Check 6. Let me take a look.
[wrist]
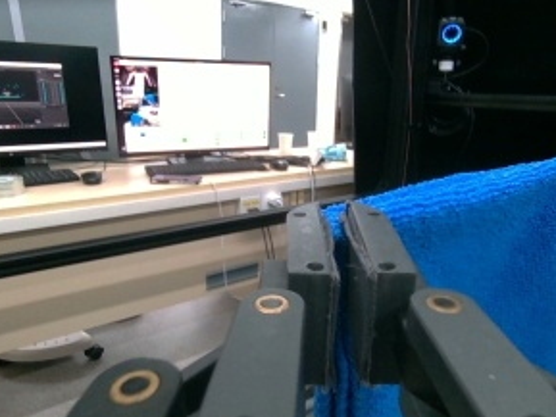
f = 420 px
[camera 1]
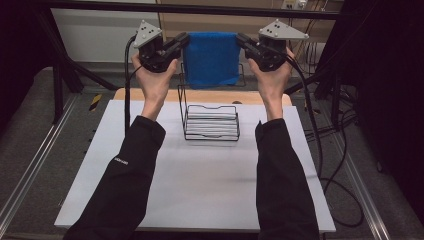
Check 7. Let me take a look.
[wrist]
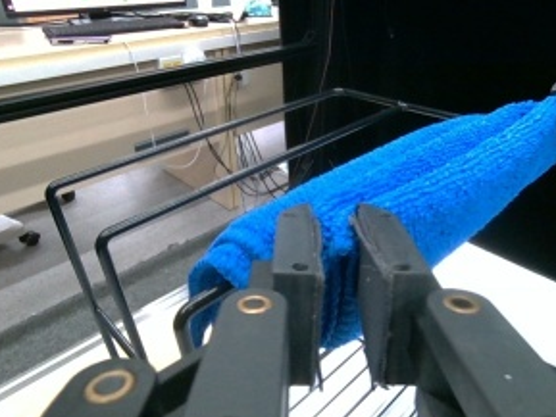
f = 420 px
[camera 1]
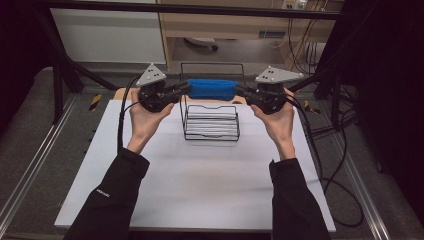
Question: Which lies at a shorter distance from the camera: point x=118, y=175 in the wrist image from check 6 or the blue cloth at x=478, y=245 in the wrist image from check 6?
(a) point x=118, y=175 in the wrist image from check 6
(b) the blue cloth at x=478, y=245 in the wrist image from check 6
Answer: (b)

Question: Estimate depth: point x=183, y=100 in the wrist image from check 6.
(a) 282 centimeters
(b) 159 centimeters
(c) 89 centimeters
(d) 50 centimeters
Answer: (b)

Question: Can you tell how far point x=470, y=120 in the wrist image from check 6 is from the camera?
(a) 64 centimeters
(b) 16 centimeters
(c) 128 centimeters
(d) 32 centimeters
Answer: (c)

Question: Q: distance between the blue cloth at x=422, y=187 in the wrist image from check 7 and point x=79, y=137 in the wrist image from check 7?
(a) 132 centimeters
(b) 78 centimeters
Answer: (a)

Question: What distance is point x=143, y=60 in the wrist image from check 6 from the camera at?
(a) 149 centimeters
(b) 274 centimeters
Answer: (a)

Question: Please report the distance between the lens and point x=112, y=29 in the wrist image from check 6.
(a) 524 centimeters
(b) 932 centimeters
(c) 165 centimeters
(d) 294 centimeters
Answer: (c)

